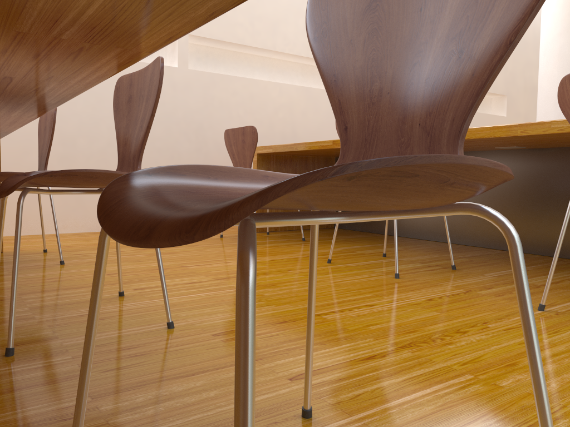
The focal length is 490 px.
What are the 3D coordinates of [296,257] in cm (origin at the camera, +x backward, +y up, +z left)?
(-240, -22, -6)

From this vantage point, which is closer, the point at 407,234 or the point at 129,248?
the point at 129,248

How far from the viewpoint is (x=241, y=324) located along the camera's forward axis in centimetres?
29

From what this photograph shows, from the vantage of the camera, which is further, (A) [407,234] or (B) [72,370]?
(A) [407,234]

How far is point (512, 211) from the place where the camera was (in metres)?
2.70

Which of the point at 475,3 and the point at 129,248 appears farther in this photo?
the point at 129,248

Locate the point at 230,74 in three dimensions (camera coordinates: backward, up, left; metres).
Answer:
(-4.19, 1.18, 0.47)

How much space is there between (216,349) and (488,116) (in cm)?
576

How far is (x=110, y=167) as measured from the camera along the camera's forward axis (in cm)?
346

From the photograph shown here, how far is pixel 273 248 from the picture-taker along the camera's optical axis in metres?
2.72

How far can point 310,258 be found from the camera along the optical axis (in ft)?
2.36

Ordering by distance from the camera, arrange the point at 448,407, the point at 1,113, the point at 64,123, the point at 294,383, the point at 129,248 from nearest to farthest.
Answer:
the point at 448,407, the point at 294,383, the point at 1,113, the point at 129,248, the point at 64,123

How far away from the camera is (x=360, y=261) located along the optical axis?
7.64 ft

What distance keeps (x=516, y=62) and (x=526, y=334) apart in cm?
675

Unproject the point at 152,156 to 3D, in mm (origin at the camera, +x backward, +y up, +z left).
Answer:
(-3625, 419, 975)

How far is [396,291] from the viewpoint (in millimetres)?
1703

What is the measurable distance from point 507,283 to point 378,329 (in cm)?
85

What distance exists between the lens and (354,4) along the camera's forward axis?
66 centimetres

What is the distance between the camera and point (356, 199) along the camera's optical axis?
35 centimetres

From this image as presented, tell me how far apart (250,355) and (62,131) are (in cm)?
337

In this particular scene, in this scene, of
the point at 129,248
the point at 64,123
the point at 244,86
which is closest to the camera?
the point at 129,248

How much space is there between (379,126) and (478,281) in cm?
148

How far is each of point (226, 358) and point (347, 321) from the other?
407 millimetres
